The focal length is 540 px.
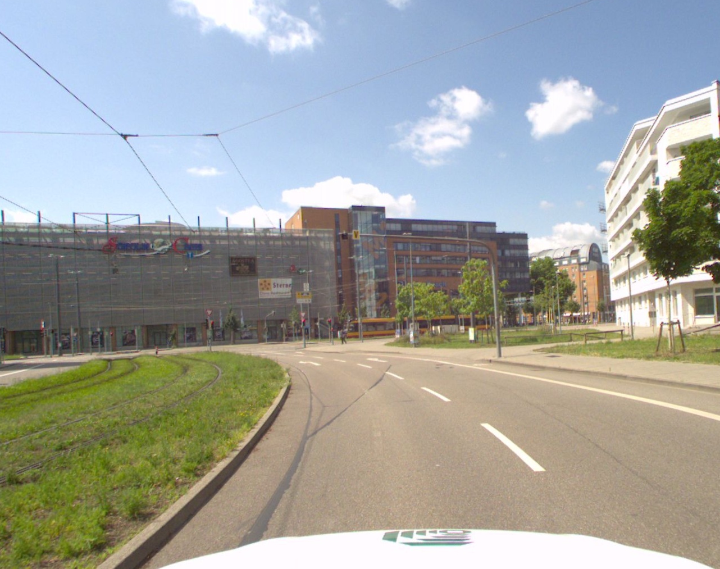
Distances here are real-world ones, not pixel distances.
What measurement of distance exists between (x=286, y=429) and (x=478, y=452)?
3.61 meters

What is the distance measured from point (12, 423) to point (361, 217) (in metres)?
15.5

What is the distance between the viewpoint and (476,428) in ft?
26.5

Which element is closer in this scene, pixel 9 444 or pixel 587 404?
pixel 9 444

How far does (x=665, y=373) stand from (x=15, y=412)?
51.0ft

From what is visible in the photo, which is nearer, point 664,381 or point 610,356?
point 664,381

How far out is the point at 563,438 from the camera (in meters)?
6.93

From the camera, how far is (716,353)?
17.1 metres

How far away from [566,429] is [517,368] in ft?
41.2

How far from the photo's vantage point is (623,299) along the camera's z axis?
72.8 meters

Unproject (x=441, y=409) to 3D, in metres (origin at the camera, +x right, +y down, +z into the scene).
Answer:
(1.62, 2.41, 10.31)

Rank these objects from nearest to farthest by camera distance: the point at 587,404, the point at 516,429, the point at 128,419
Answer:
the point at 516,429, the point at 587,404, the point at 128,419

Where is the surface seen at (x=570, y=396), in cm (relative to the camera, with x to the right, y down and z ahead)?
(458, 238, 1114)

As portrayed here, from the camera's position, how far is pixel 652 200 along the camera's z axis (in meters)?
18.1

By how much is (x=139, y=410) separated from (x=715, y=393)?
12012 mm

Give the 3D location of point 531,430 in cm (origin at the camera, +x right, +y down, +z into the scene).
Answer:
(254, 212, 763)

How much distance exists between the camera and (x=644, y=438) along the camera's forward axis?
21.7ft

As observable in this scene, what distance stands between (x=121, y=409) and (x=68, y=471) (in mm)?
6756

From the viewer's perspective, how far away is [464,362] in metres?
24.9

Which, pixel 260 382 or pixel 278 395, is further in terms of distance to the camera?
pixel 260 382

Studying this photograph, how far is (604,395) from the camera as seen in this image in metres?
10.9

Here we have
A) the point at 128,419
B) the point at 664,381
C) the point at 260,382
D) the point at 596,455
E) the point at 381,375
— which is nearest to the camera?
the point at 596,455

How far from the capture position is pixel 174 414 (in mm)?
10172
